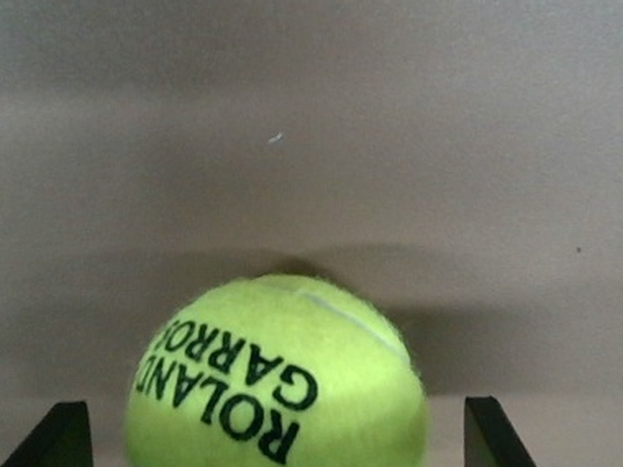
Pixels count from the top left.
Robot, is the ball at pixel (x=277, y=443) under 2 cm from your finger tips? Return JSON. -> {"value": false}
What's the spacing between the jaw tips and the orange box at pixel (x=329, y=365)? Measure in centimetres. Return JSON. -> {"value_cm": null}
